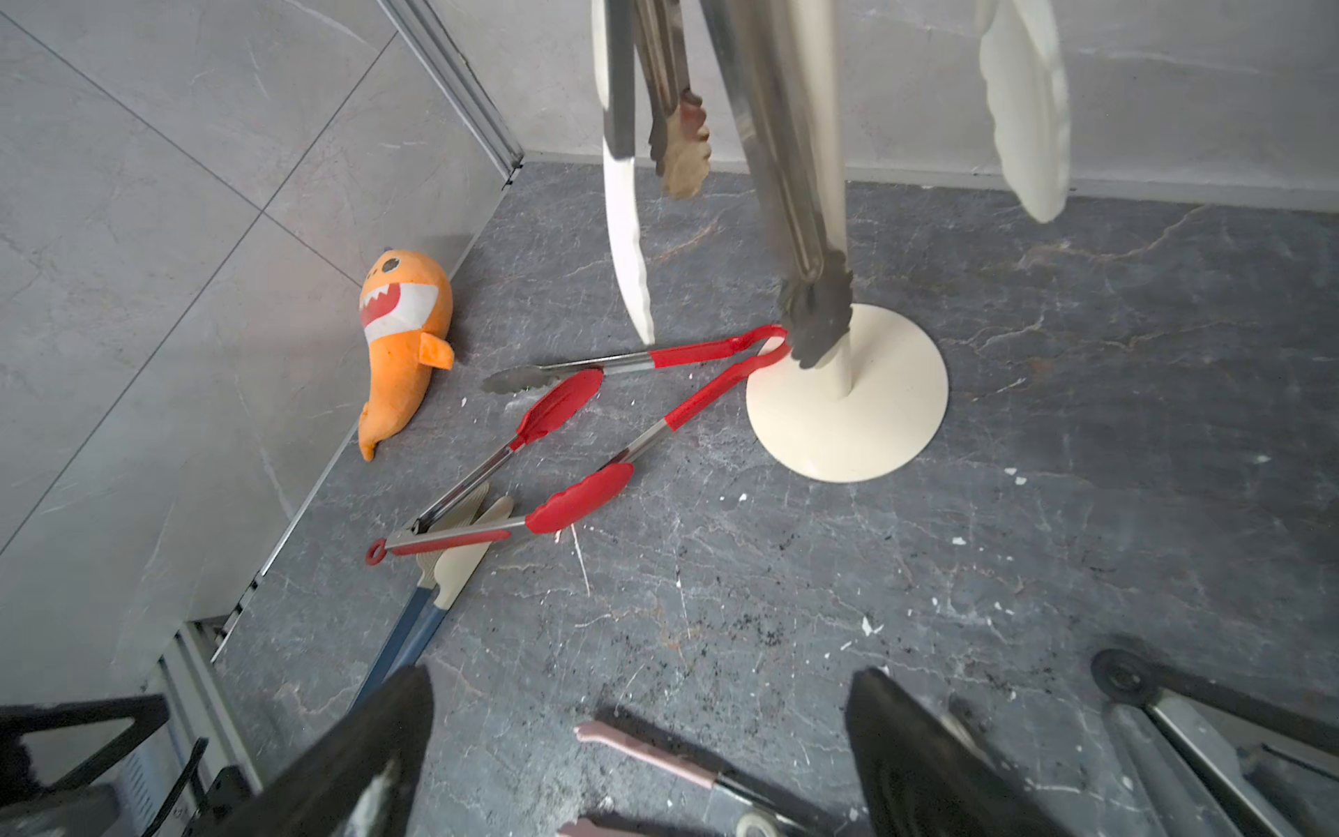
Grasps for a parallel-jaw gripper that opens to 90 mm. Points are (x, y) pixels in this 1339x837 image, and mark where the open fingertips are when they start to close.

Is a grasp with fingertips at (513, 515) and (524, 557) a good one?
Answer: Yes

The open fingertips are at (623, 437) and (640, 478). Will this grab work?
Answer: No

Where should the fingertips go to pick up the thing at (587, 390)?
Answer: [[492, 574], [496, 510]]

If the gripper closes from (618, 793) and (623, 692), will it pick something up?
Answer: Yes

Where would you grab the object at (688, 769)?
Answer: [[664, 785], [675, 732]]

